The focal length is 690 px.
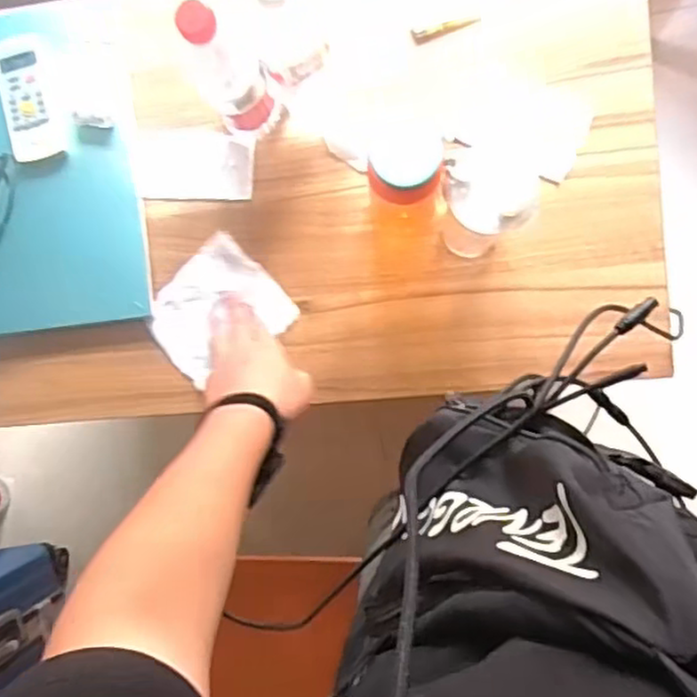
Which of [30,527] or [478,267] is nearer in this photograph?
[478,267]

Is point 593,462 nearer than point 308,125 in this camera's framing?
Yes

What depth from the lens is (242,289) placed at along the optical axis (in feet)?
2.53

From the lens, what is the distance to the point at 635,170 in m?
0.74

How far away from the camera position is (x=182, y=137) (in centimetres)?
77.4

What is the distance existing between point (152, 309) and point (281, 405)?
225mm

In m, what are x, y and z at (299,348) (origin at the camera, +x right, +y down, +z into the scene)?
(-0.055, 0.000, 0.757)

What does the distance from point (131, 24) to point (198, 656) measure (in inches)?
27.21

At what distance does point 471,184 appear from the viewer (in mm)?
572

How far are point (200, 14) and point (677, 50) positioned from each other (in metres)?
1.36

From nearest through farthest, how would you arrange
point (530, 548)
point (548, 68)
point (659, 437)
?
1. point (530, 548)
2. point (548, 68)
3. point (659, 437)

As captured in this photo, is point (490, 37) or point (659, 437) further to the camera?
point (659, 437)

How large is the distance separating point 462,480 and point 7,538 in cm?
148.4

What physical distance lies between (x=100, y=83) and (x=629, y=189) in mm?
585

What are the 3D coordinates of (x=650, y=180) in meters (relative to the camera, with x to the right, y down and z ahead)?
(0.311, -0.174, 0.744)

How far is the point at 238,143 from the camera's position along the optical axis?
76.6 centimetres

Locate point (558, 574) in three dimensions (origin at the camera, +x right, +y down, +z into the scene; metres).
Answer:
(0.098, 0.107, 0.327)

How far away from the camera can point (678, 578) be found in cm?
29.6

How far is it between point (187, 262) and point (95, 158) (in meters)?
0.15

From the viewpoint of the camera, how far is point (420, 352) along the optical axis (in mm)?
756

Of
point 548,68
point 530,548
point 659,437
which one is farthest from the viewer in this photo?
point 659,437

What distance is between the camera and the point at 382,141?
56.5 centimetres

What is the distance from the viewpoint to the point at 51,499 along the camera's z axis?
1629 mm
